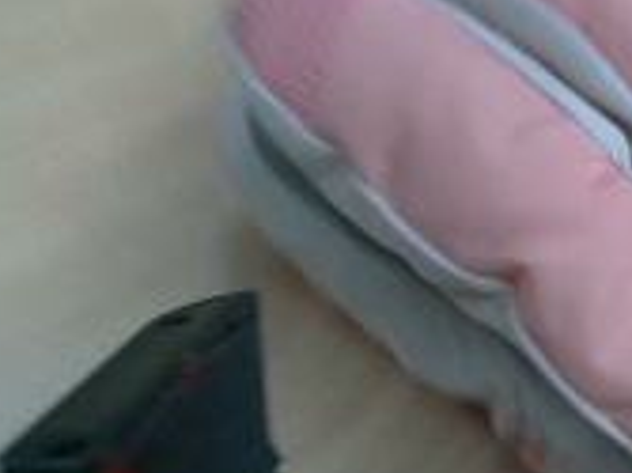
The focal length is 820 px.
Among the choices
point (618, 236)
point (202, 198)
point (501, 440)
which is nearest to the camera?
point (618, 236)

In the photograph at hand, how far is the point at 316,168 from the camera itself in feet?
0.339

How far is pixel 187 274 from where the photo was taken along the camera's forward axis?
0.150 m

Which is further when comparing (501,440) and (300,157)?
(501,440)

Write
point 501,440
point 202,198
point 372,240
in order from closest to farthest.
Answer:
1. point 372,240
2. point 501,440
3. point 202,198

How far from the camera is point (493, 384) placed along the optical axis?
4.52 inches

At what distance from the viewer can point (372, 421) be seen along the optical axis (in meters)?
0.137

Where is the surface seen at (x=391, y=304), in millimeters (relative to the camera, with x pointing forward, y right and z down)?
(124, 11, 10)

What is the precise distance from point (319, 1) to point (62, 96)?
0.076 m

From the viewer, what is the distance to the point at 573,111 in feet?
0.301

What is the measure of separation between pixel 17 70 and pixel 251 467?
10.4 centimetres

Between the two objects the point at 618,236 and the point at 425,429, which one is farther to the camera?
the point at 425,429

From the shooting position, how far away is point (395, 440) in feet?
0.443

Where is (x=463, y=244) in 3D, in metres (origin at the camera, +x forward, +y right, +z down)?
(0.094, 0.017, 0.001)

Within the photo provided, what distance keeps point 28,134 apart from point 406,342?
0.262 ft

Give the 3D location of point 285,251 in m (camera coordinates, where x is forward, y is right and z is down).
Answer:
(0.138, -0.004, 0.003)

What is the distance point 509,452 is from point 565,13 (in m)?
0.074

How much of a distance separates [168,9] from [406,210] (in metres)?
0.095

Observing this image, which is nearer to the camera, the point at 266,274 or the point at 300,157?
the point at 300,157

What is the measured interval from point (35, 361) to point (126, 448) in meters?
0.076

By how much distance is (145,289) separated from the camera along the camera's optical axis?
148 mm

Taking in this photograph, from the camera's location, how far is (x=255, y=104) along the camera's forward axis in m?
0.101

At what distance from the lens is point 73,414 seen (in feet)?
0.250
